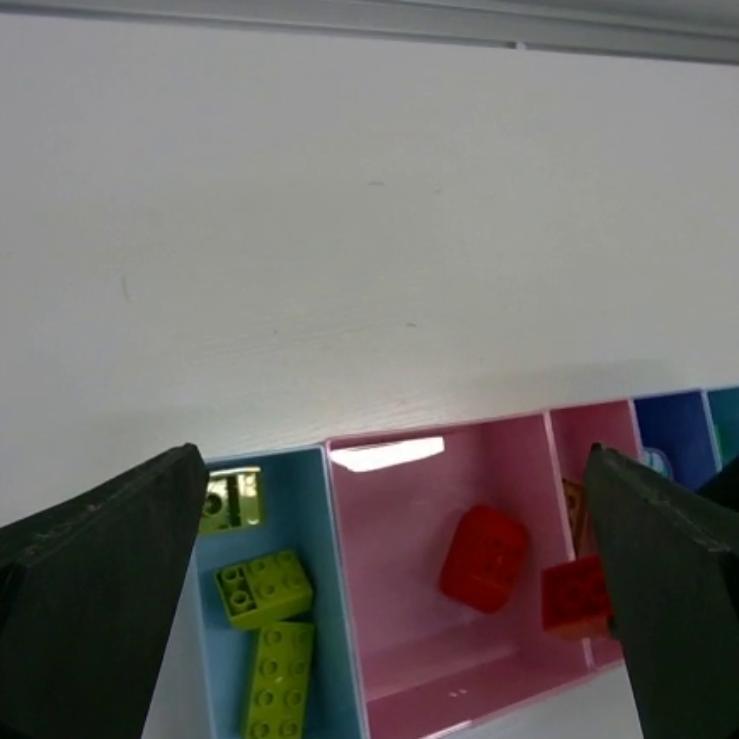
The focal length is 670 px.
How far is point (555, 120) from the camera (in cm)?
58.5
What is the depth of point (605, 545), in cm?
13.5
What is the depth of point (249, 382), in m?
0.417
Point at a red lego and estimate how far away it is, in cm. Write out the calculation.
Pixel: (489, 547)
Edges: (466, 603), (502, 513)
Size in the image = sqrt((502 - 466)^2 + (603 - 513)^2) = 97 px
Real size: about 6.1 cm
Distance = focal length * real size / size in the image = 670 * 6.1 / 97 = 42.1 cm
